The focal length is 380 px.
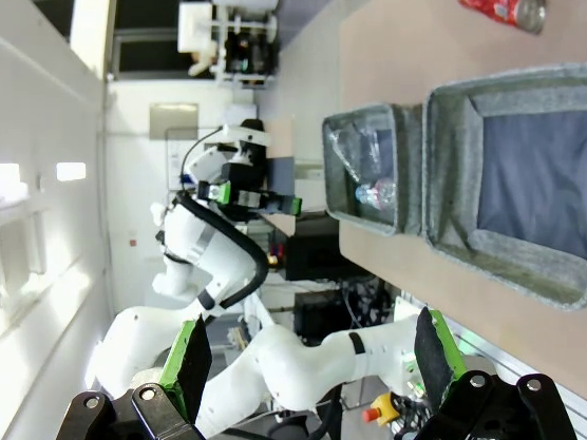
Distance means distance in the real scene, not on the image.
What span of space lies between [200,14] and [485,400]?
182.75 inches

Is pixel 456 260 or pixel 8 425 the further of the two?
pixel 8 425

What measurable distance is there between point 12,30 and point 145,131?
125.51 inches

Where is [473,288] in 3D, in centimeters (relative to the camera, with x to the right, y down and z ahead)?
(26.4, 10.0, 52.2)

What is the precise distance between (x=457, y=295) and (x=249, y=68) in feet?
14.352

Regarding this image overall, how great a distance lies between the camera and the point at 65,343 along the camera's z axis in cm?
315.7

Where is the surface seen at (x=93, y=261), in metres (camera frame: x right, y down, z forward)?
(-2.462, 0.509, 4.337)

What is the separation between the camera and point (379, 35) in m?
0.731

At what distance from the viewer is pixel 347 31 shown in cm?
87.3

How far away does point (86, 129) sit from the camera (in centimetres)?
422.3

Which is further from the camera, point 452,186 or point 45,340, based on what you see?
point 45,340

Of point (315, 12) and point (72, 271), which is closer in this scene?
point (315, 12)

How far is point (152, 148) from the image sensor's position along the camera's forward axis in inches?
206.71

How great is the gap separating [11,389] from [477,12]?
3004 mm

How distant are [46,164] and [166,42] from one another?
3064mm

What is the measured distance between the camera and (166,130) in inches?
207.94

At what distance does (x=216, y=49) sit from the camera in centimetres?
420.1

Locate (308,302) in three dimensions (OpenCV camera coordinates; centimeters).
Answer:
(12.2, 64.7, 301.1)

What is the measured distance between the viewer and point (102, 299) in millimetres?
4583

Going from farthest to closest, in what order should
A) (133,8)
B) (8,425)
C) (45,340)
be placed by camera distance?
1. (133,8)
2. (45,340)
3. (8,425)

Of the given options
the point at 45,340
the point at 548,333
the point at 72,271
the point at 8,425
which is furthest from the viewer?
the point at 72,271

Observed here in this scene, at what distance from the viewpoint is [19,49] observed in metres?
2.191

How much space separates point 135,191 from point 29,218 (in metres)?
2.672
